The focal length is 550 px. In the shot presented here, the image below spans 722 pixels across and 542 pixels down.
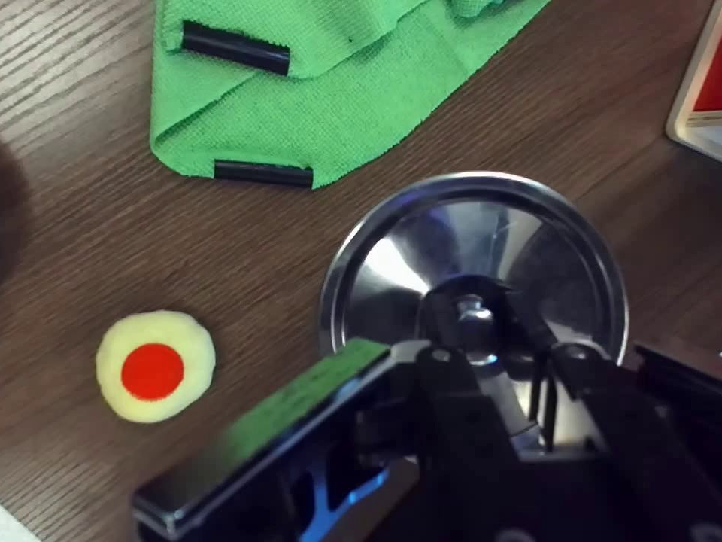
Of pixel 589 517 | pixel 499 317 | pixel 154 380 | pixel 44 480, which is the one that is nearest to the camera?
pixel 589 517

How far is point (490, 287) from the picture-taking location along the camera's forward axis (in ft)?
0.57

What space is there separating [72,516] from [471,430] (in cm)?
29.9

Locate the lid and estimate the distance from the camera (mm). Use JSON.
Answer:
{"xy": [475, 240], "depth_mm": 179}

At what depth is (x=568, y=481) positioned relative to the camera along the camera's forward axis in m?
0.09

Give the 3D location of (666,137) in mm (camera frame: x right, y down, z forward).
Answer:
(188, -82, 330)

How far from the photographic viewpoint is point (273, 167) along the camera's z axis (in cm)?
27.8

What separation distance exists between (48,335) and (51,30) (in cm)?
14.3

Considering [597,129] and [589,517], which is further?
[597,129]

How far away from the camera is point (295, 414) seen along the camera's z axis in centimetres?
10.5

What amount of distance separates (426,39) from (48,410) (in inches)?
10.67

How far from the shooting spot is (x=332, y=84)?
27.9 centimetres

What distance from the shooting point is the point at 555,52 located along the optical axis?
302mm

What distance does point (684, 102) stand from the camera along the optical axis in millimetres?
315

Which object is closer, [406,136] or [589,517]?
[589,517]

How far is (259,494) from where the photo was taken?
9.2 cm

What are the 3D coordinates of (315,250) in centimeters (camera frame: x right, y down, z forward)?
(-2.5, -1.1, 30.3)

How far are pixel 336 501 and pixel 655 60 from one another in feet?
1.04
